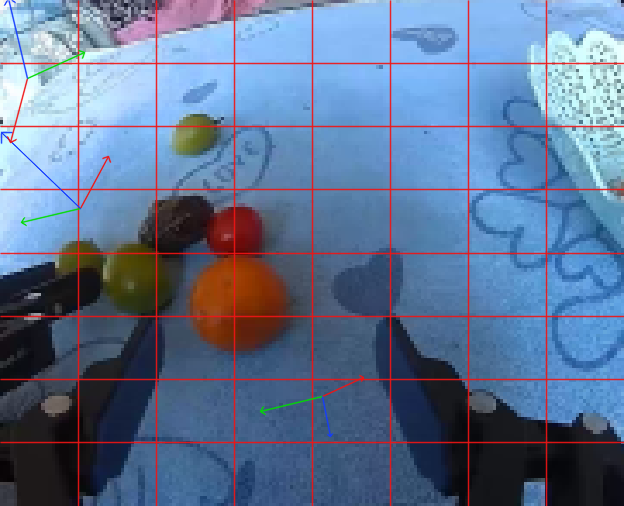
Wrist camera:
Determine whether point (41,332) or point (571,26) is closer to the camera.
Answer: point (41,332)
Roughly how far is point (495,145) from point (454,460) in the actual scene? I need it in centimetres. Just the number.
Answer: 19.9
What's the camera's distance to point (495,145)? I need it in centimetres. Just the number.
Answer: 21.8
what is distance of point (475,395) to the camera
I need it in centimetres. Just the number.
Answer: 8.2
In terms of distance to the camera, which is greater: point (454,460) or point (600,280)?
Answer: point (600,280)
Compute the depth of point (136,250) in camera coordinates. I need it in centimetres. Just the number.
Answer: 17.2
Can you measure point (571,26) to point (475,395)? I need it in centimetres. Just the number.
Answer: 39.7
